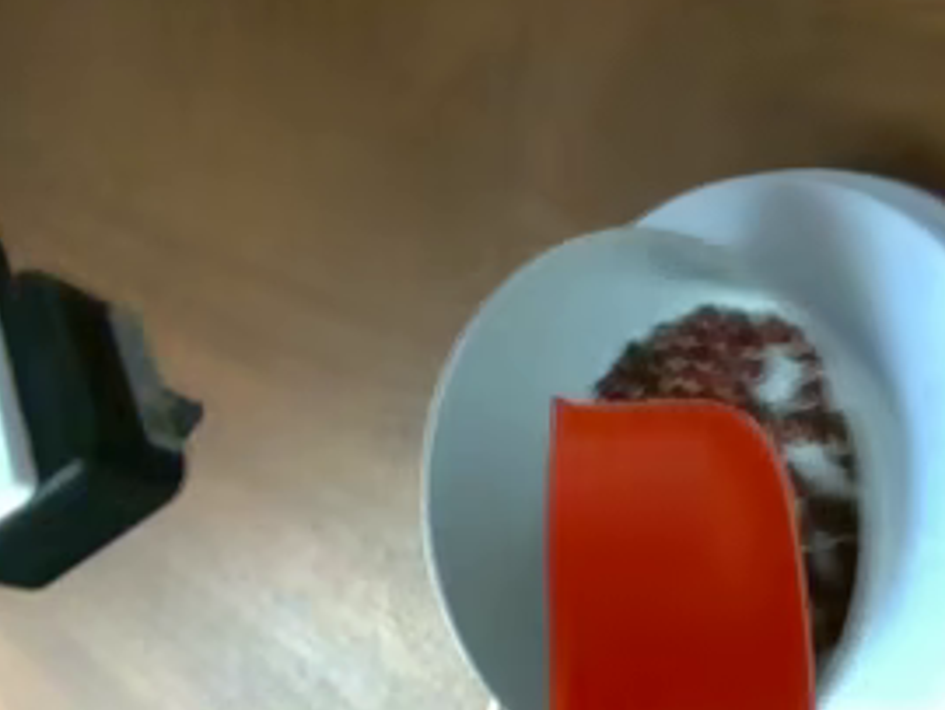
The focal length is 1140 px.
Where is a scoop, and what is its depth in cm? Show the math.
Position in the image: (673, 543)
Edge pixels: (551, 631), (807, 625)
Size in pixels = √((807 - 551)² + (631 - 625)²) = 256 px
Real size ≈ 3.0 cm
Distance = focal length × real size / size in pixels = 1140 × 3.0 / 256 = 13.4 cm
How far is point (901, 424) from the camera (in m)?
0.250
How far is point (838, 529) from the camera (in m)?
0.258
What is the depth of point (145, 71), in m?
0.510
